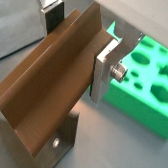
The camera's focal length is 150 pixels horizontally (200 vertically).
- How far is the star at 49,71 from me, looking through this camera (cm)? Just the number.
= 12.8
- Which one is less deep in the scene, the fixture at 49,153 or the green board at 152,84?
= fixture
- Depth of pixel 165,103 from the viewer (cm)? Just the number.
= 37.5
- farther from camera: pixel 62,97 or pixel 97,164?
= pixel 97,164
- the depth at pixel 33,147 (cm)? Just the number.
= 11.1
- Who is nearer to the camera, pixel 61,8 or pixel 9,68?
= pixel 61,8
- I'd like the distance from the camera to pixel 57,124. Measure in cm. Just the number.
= 12.3
